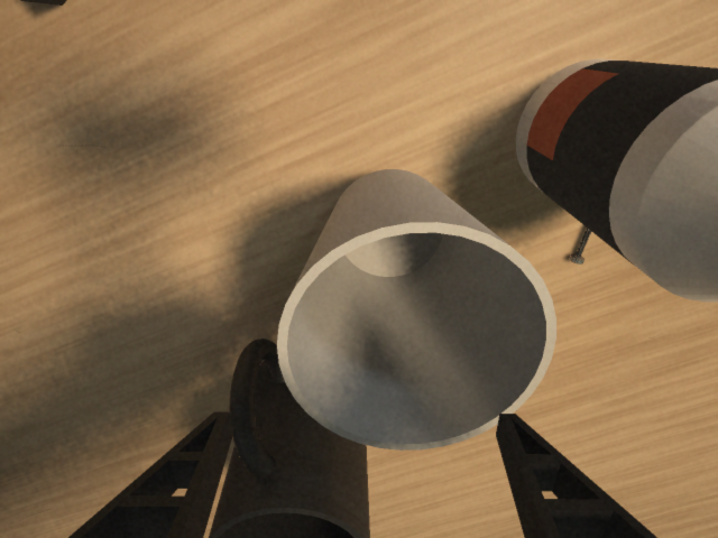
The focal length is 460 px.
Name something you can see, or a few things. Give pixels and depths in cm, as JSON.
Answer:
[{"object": "bolt", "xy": [578, 256], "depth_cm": 23.6}, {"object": "cup", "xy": [413, 319], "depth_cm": 20.9}, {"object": "mug", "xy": [292, 466], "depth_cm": 18.9}, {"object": "bottle", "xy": [633, 163], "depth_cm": 12.6}]

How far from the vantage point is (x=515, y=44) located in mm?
195

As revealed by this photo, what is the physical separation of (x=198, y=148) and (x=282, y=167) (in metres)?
0.039

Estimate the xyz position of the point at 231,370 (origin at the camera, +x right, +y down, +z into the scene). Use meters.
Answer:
(-0.076, 0.060, 0.271)

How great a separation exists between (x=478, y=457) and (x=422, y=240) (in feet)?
0.556

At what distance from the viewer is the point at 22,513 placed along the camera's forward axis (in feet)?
1.071

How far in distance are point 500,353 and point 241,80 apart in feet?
0.513

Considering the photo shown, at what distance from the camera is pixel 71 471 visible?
307mm

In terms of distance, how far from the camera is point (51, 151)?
21.1 centimetres

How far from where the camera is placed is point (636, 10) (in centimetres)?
19.0

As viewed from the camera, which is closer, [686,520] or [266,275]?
[266,275]

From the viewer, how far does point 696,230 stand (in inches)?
4.41

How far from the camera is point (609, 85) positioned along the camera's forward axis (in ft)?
0.512

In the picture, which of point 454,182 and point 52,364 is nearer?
point 454,182

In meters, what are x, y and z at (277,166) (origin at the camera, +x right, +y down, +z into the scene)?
(-0.039, -0.049, 0.216)

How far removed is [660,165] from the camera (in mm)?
116

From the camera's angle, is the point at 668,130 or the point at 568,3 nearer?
the point at 668,130

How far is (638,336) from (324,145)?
210 millimetres
